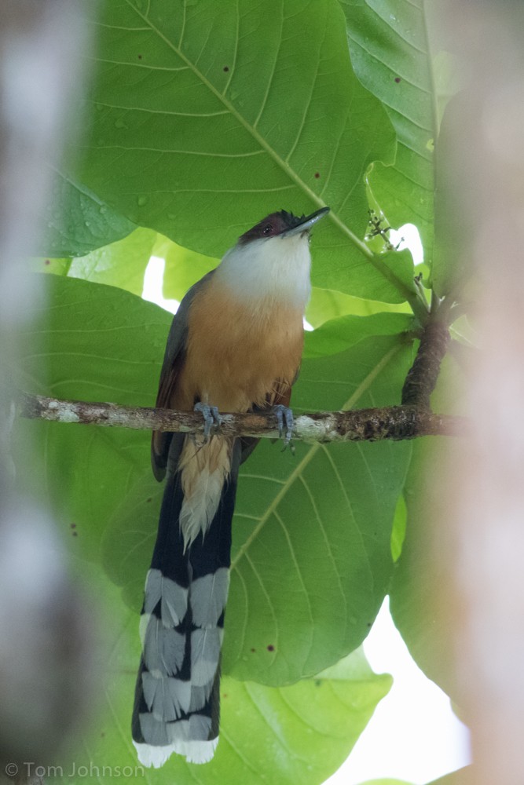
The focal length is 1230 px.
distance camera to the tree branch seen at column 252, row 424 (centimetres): 70.8
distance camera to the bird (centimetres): 80.4
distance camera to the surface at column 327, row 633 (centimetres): 75.8
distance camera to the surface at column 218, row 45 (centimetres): 69.6
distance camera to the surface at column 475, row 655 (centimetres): 42.3
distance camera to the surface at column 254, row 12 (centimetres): 69.6
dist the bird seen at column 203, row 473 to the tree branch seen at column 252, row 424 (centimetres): 10.7
